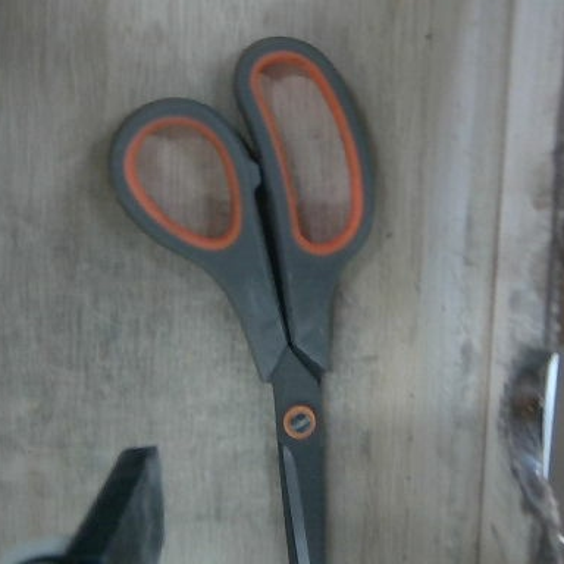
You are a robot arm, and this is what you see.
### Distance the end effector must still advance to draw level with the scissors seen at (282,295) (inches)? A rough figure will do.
About 2 inches, forward only.

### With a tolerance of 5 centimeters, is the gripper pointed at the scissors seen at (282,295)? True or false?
True.

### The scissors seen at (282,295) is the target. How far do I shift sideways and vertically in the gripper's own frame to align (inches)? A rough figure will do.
Move 1 inch left and 1 inch up.

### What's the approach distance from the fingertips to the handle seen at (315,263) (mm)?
About 53 millimeters, forward only.

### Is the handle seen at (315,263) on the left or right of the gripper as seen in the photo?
Left, no doubt.

